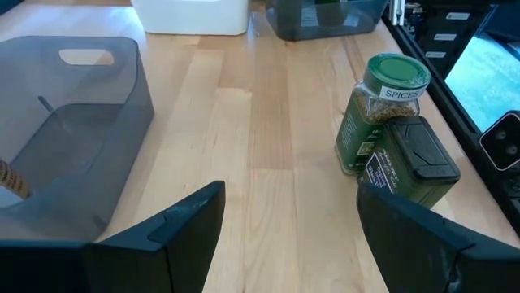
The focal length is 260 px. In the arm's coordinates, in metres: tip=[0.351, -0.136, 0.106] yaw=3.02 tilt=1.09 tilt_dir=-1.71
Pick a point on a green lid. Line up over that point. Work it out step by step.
Green lid: at (398, 76)
Spot straight below the gripper: (271, 283)
Gap right in the image ≈ 0.088 m
Gap up in the image ≈ 0.105 m
Image right, in the arm's axes = (cos(yaw), sin(yaw)) = (cos(3.02), sin(3.02)) = (-0.993, 0.121)
Image up, in the arm's axes = (-sin(yaw), cos(yaw)) = (-0.121, -0.993)
Move = gap right * image right + gap up * image up = 0.088 * (-0.993, 0.121) + 0.105 * (-0.121, -0.993) = (-0.100, -0.094) m
Target = tip + move = (0.351, -0.136) + (-0.100, -0.094) = (0.251, -0.230) m
Distance to move = sqrt((-0.100)^2 + (-0.094)^2) = 0.137 m
Already lined up (within 0.02 m)? 0.137 >= 0.02, so no
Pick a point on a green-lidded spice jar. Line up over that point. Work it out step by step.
Green-lidded spice jar: at (385, 94)
Spot straight below the gripper: (271, 283)
Gap right in the image ≈ 0.080 m
Gap up in the image ≈ 0.097 m
Image right, in the arm's axes = (cos(yaw), sin(yaw)) = (cos(3.02), sin(3.02)) = (-0.993, 0.121)
Image up, in the arm's axes = (-sin(yaw), cos(yaw)) = (-0.121, -0.993)
Move = gap right * image right + gap up * image up = 0.080 * (-0.993, 0.121) + 0.097 * (-0.121, -0.993) = (-0.091, -0.087) m
Target = tip + move = (0.351, -0.136) + (-0.091, -0.087) = (0.260, -0.223) m
Distance to move = sqrt((-0.091)^2 + (-0.087)^2) = 0.126 m
Already lined up (within 0.02 m)? 0.126 >= 0.02, so no
